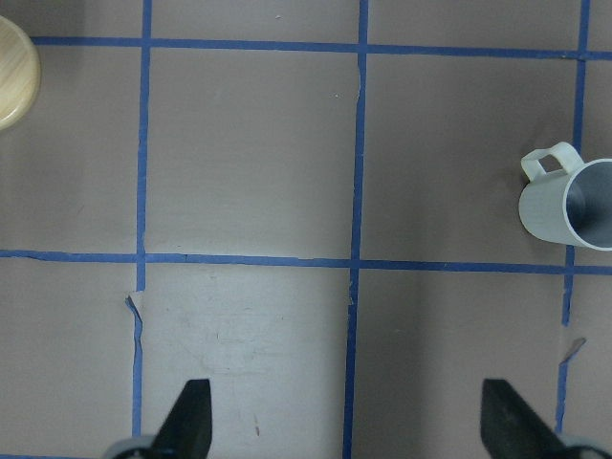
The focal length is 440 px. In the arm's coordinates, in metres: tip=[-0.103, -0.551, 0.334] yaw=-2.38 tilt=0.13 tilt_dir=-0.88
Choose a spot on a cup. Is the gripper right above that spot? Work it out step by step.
Cup: pixel (551, 215)
Spot straight below the gripper: (320, 286)
Offset right in the picture ~ 0.220 m
Offset up in the picture ~ 0.072 m
Picture right, in the arm's axes = (cos(yaw), sin(yaw)) = (cos(-2.38), sin(-2.38)) = (-0.724, -0.690)
Picture up, in the arm's axes = (-sin(yaw), cos(yaw)) = (0.690, -0.724)
Move = offset right * picture right + offset up * picture up = 0.220 * (-0.724, -0.690) + 0.072 * (0.690, -0.724) = (-0.110, -0.204) m
Target = tip + move = (-0.103, -0.551) + (-0.110, -0.204) = (-0.213, -0.755) m
Distance to move = sqrt((-0.110)**2 + (-0.204)**2) = 0.232 m
Lined up (within 0.02 m)? 0.232 >= 0.02, so no
